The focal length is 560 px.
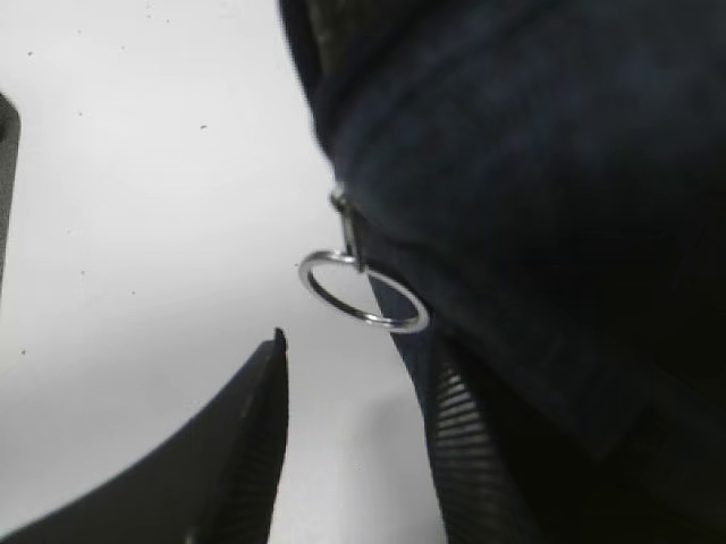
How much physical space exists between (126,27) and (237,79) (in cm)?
8.6

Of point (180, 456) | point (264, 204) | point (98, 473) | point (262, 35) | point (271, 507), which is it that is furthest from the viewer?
point (262, 35)

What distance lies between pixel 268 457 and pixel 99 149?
205 millimetres

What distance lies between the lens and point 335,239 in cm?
20.7

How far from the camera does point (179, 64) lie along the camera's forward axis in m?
0.279

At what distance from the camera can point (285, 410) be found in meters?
0.111

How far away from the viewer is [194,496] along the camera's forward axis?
0.064 meters

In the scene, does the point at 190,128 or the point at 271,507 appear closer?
the point at 271,507

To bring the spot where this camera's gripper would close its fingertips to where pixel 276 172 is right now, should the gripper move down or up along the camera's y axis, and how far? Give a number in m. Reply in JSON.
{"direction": "up", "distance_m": 0.058}

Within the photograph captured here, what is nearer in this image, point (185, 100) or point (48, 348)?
point (48, 348)

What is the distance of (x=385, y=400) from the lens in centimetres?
17.2

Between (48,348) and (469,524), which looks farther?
(48,348)

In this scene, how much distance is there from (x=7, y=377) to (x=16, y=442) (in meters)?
0.025

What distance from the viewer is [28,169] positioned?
9.93 inches

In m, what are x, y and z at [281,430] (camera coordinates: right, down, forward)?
(-0.016, 0.035, 0.109)

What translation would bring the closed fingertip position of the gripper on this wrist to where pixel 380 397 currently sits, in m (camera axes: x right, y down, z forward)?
(0.006, 0.020, 0.051)

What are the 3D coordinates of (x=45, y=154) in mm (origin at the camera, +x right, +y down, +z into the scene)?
(-146, -44, 256)

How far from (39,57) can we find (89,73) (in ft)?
0.126

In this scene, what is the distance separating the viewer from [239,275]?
0.672 feet

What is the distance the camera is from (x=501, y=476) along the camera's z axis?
0.234 feet

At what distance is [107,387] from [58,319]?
3.8 cm

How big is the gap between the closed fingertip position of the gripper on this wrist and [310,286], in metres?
0.076

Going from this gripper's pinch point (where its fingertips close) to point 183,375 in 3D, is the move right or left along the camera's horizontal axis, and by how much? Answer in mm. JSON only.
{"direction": "left", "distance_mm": 60}

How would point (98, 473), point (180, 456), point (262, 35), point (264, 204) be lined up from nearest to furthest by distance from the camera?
point (180, 456), point (98, 473), point (264, 204), point (262, 35)

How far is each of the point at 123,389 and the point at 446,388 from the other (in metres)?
0.128

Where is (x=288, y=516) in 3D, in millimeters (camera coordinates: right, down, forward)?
(-22, 75, 158)

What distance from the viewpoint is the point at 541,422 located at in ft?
0.275
